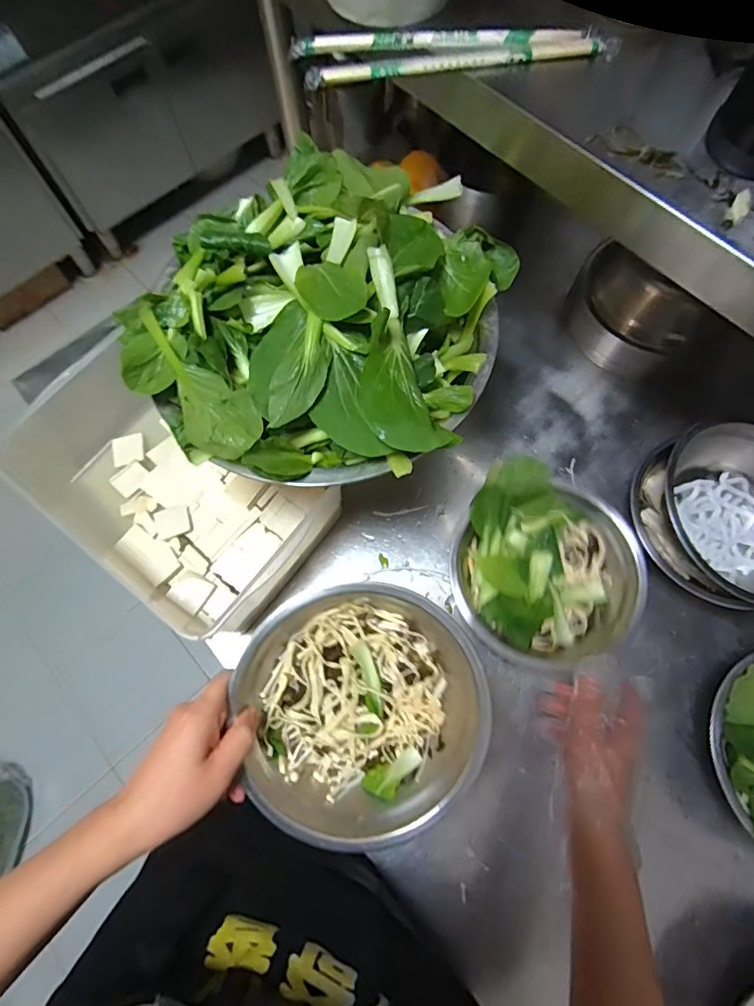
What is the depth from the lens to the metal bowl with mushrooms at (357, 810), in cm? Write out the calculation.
Edge pixels: (366, 581), (366, 852)
Physical size parallel to the image plane ≈ 21.3 cm
Size in the image = 852 - 581 = 271 px
Focal length ≈ 480 px
Depth = focal length × physical size / size in the image = 480 × 21.3 / 271 = 37.7 cm
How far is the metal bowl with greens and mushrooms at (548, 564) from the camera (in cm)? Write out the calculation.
Edge pixels: (469, 505), (641, 615)
Physical size parallel to the image plane ≈ 21.7 cm
Size in the image = √((641 - 469)² + (615 - 505)²) = 204 px
Depth = focal length × physical size / size in the image = 480 × 21.7 / 204 = 51.1 cm
